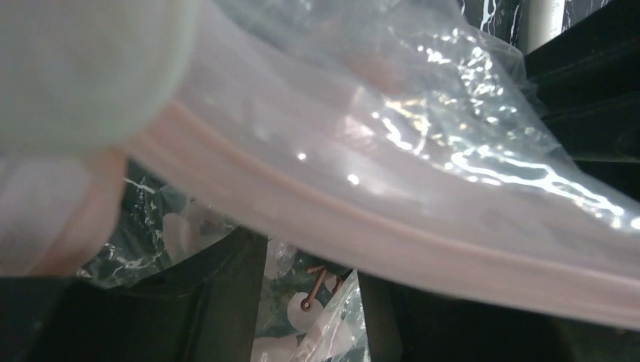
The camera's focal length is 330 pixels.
Prompt: Depth of point x=177, y=268 from the viewer? Answer in cm. Answer in JSON.
Response: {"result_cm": 8.6}

Prompt: If you stretched a string from point x=535, y=35 straight to point x=44, y=99, how long would it be? Answer in cm. Answer in JSON.
Response: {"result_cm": 34.7}

Prompt: If you measured from the camera, would point x=143, y=231 or point x=564, y=22 be closer? Answer in JSON.
Response: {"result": "point x=143, y=231"}

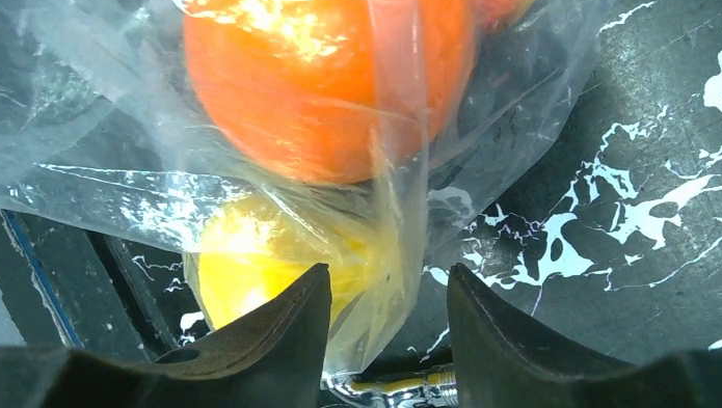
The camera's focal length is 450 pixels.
Prompt: Depth of point x=664, y=240 from the viewer? Answer in cm. Answer in JSON.
Response: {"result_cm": 16.5}

Prompt: If you stretched a string from point x=412, y=348 straight to point x=605, y=384, how long would it be? Answer in cm. Answer in JSON.
Response: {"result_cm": 19.1}

Prompt: If you measured from the camera, would point x=605, y=384 or point x=412, y=348 be closer? Answer in JSON.
Response: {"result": "point x=605, y=384"}

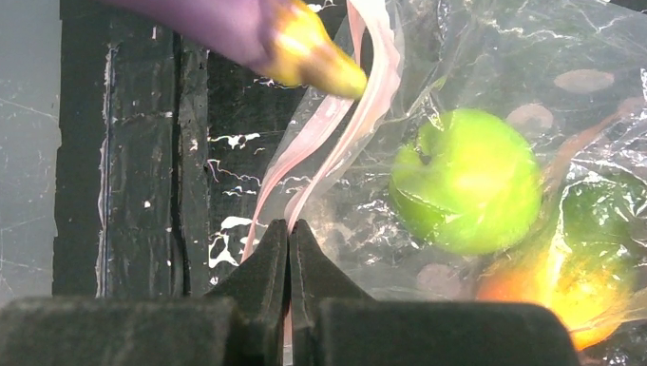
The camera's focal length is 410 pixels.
Prompt: Depth of point x=275, y=240 from the viewer? Answer in cm. Answer in JSON.
Response: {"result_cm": 11.8}

Prompt: If you stretched a string from point x=43, y=61 straight to point x=608, y=356, how long would it be? Answer in cm. Answer in JSON.
Response: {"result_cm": 50.1}

Prompt: If you measured from the camera, would point x=608, y=356 or point x=64, y=202 be closer? Answer in JSON.
Response: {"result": "point x=608, y=356"}

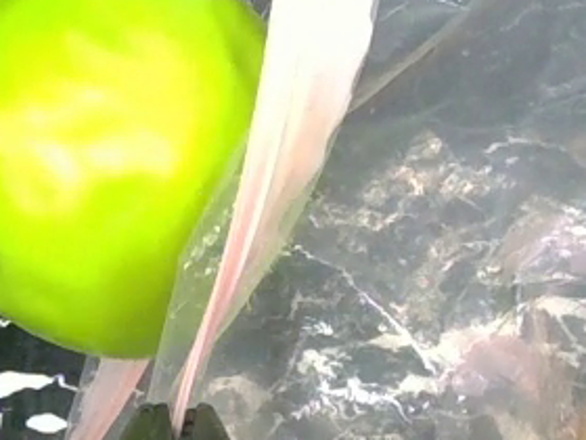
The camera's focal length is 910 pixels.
Prompt: Depth of point x=497, y=3 from the viewer? Answer in cm. Answer in JSON.
Response: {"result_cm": 30.9}

Prompt: If you stretched a string from point x=72, y=91 straight to point x=1, y=112, how long would it be? Answer in cm. Answer in JSON.
Response: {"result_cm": 1.3}

Prompt: If you measured from the camera, would point x=440, y=413 or point x=1, y=112 be closer? Answer in JSON.
Response: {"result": "point x=1, y=112"}

